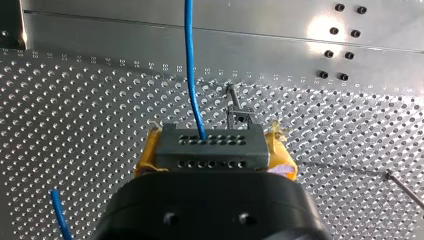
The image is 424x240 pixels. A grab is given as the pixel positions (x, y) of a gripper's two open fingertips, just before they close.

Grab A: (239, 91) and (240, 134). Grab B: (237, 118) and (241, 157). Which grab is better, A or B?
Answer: A

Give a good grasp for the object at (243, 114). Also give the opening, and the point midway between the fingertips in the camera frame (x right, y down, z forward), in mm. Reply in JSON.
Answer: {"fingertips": [[225, 96], [252, 130]], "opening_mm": 56, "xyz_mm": [35, -12, 363]}

